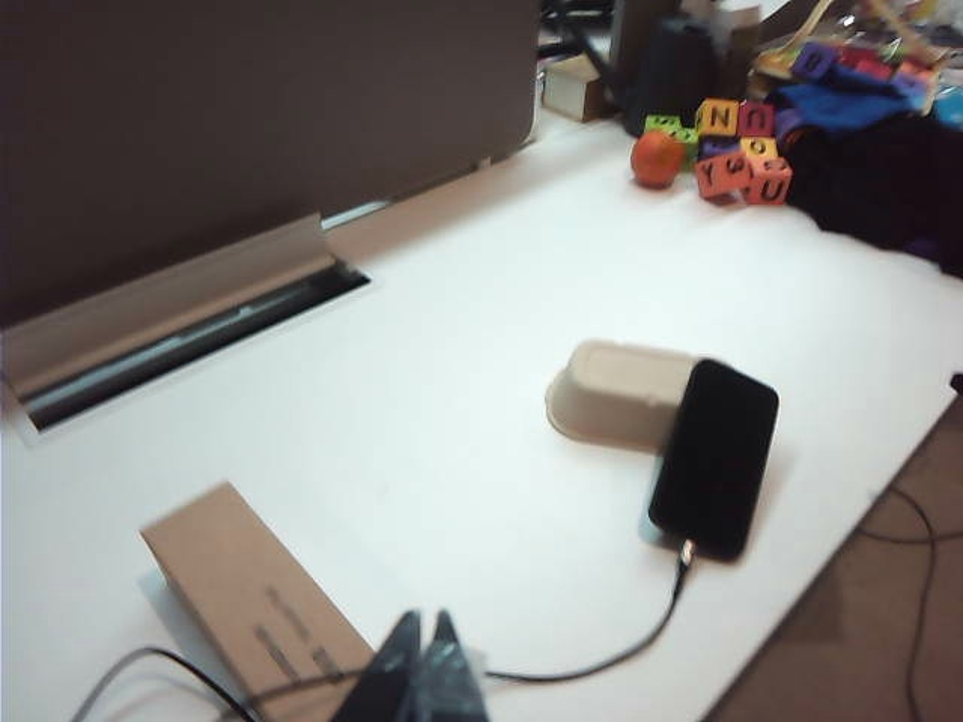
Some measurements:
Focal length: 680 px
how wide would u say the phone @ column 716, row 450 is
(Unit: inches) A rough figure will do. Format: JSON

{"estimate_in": 3}

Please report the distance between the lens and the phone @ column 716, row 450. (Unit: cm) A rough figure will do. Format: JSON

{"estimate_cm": 56}

